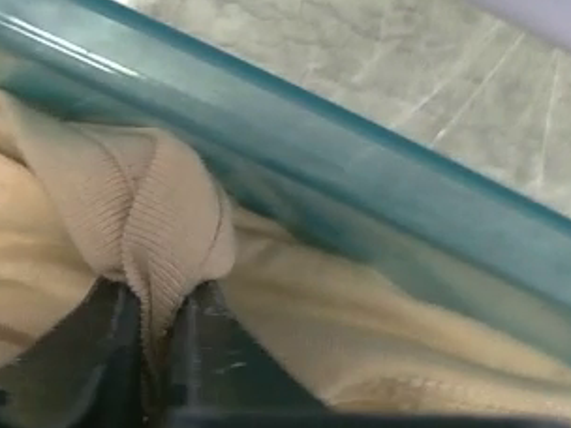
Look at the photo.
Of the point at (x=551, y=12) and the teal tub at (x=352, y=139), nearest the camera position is the teal tub at (x=352, y=139).
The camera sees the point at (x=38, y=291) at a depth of 5.4 inches.
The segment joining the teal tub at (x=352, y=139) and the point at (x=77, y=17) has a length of 1.9 inches.
